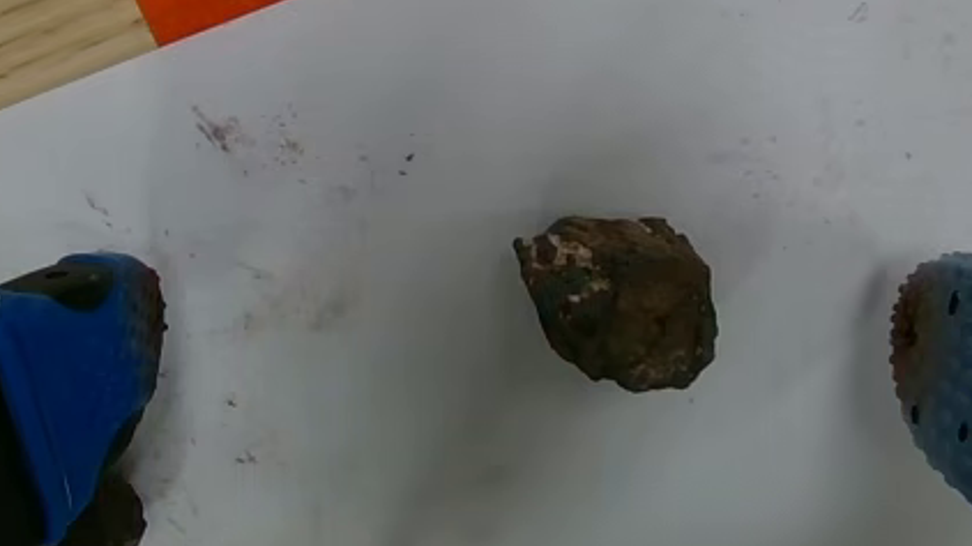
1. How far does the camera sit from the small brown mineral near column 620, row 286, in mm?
Approximately 104 millimeters
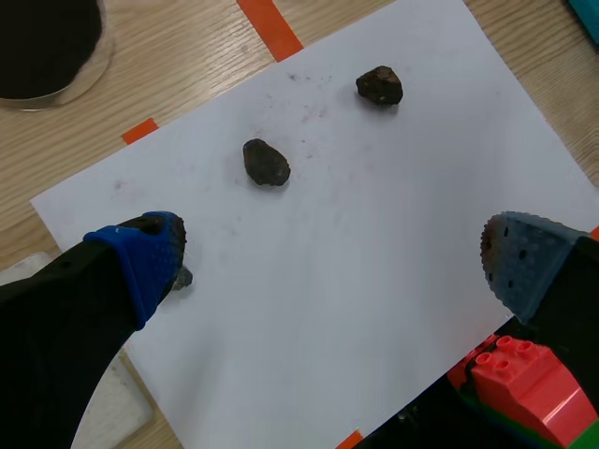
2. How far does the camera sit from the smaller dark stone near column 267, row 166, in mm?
Approximately 199 millimeters
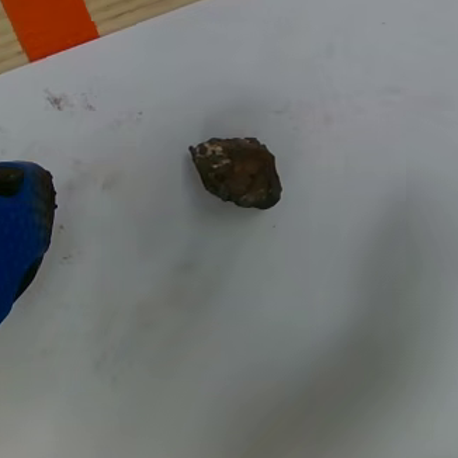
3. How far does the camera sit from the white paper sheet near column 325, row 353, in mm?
Approximately 196 millimeters
